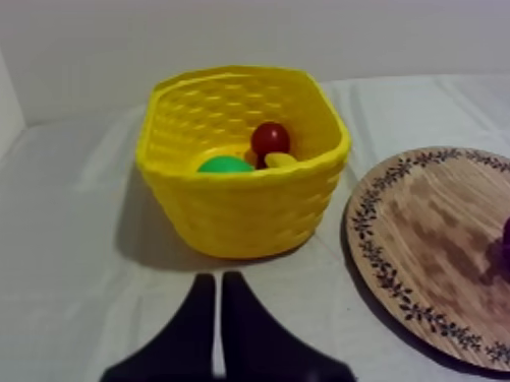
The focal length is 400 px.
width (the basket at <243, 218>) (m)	0.173
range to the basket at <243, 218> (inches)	12.5
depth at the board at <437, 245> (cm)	32.5
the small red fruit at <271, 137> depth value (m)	0.460
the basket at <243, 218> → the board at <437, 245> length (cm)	19.0
